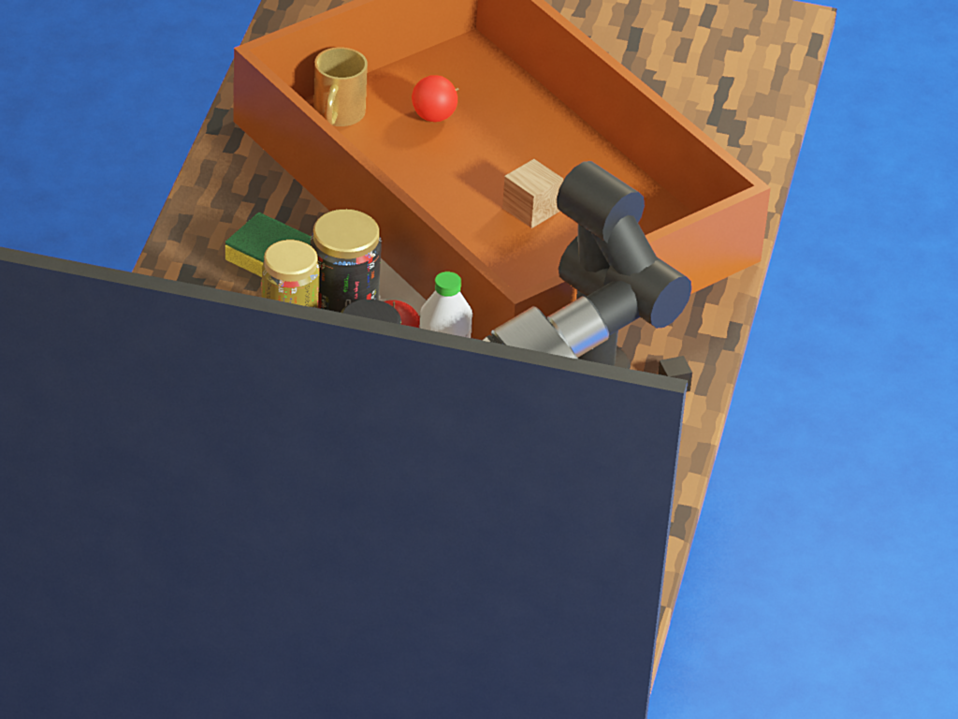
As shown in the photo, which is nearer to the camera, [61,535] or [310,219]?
[61,535]

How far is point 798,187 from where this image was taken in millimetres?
5817

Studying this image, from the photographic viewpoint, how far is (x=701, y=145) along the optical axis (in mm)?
4693

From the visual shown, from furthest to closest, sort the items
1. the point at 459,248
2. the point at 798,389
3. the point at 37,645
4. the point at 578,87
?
the point at 798,389 → the point at 578,87 → the point at 459,248 → the point at 37,645

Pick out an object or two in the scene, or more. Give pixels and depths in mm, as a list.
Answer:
- jar [346,258]: 4500 mm
- block [531,193]: 4696 mm

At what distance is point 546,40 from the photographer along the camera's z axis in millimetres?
4899

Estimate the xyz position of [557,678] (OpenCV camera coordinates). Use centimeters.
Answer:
(8.5, 34.5, 402.7)

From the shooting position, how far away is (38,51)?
5.98 metres

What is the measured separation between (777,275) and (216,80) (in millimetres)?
974

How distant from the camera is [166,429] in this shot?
12.855 ft

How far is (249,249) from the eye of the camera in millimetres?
4625

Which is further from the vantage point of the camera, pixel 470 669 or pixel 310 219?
pixel 310 219

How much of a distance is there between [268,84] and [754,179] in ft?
2.08

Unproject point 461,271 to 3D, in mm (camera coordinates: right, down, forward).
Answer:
(-21, -107, 4514)

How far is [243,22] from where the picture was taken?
6.06 meters

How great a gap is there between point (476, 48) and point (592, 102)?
22.2cm

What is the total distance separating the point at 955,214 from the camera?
5.79 m

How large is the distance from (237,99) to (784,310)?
1.12 m
